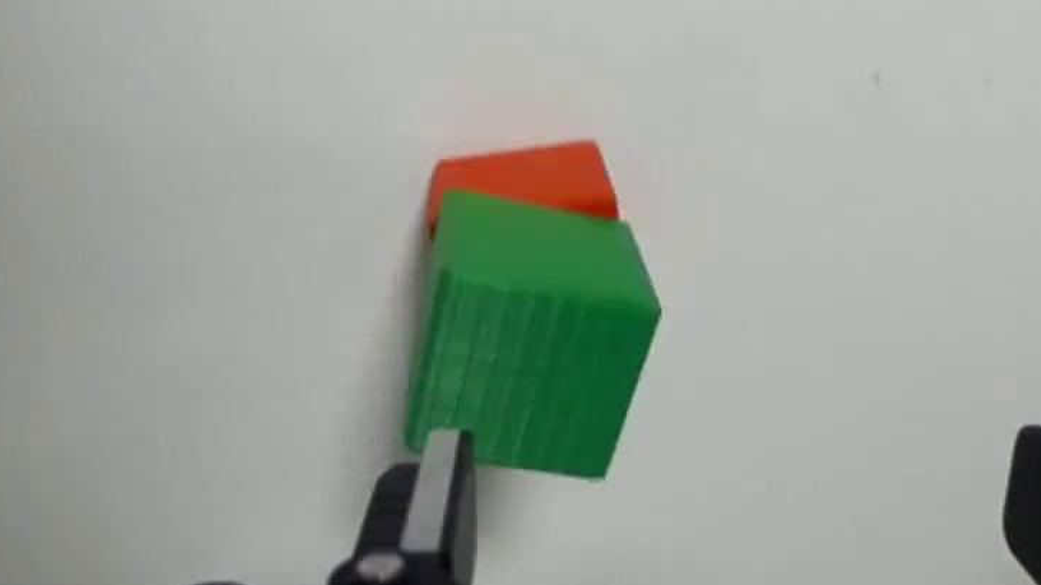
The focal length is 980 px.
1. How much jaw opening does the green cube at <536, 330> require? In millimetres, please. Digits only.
49
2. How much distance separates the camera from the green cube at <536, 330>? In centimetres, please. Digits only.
21.3
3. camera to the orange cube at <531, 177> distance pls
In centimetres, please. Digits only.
27.3
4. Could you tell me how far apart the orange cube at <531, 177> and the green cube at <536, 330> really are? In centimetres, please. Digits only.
7.4
